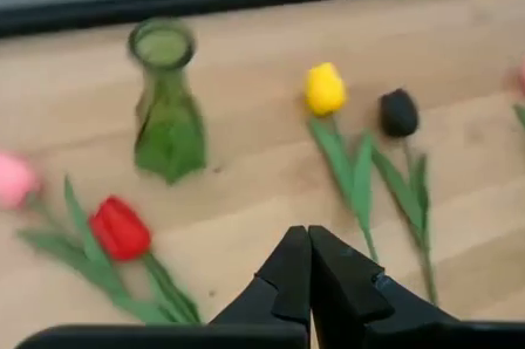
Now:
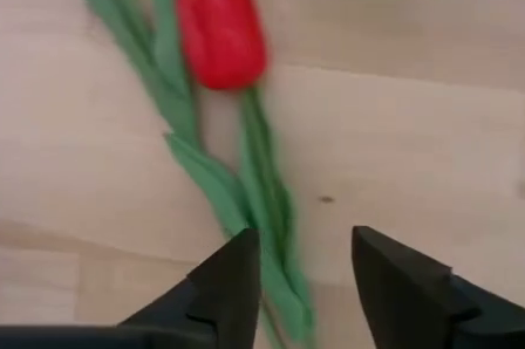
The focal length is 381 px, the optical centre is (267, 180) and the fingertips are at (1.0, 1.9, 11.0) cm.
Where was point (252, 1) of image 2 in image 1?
[132, 210]
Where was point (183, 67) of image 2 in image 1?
[105, 256]
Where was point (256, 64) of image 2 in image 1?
[145, 240]
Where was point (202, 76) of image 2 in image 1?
[117, 257]
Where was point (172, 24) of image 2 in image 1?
[92, 237]
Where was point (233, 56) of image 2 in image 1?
[131, 240]
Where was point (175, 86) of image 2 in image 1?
[102, 268]
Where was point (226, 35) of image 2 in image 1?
[124, 231]
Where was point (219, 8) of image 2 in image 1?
[117, 220]
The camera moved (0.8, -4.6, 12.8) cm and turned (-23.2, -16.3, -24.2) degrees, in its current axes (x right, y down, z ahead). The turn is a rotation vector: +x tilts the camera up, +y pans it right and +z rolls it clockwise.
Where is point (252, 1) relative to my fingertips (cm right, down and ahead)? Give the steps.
Same point in image 1: (132, 210)
Lens distortion: small
Without the rotation = (132, 210) rotated by (23.2, 16.3, 24.2) degrees = (271, 20)
Shift in x = 271 - 252 = 19 px
Pixels from centre = 271 - 267 = 4 px
Depth = (focal length × move right - pixels from centre × move ahead) / shift = (381 × 0.8 - 4 × 12.8) / 19 = (304.8 - 51.2) / 19 = 253.6 / 19 = 13.3 cm
Right of the camera = (x - centre x) × depth / focal length = (252 - 267) × 13.3 / 381 = -0.5 cm
Down from the camera = (y - centre y) × depth / focal length = (1 - 180) × 13.3 / 381 = -6.2 cm
Offset = (right, down, depth) - fingertips = (-0.5, -6.2, 13.3) - (1.0, 1.9, 11.0) = (-1.5, -8.1, 2.3) cm
Would closing now pinch that exact spot? no
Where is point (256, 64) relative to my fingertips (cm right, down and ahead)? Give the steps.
Same point in image 1: (145, 240)
Lens distortion: small
Without the rotation = (145, 240) rotated by (23.2, 16.3, 24.2) degrees = (272, 55)
Shift in x = 272 - 256 = 16 px
Pixels from centre = 272 - 267 = 5 px
Depth = (focal length × move right - pixels from centre × move ahead) / shift = (381 × 0.8 - 5 × 12.8) / 16 = (304.8 - 64) / 16 = 240.8 / 16 = 15.1 cm
Right of the camera = (x - centre x) × depth / focal length = (256 - 267) × 15.1 / 381 = -0.4 cm
Down from the camera = (y - centre y) × depth / focal length = (64 - 180) × 15.1 / 381 = -4.6 cm
Offset = (right, down, depth) - fingertips = (-0.4, -4.6, 15.1) - (1.0, 1.9, 11.0) = (-1.4, -6.5, 4.1) cm
Would closing now pinch that exact spot? no
